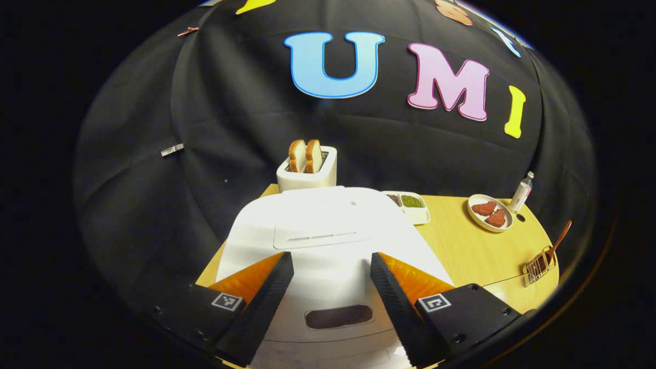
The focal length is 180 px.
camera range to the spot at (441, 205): 19.7 inches
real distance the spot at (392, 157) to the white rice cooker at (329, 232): 18.9 inches
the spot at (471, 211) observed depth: 16.5 inches
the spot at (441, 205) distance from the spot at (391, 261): 19.5 inches
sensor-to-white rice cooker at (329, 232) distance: 8.2 inches
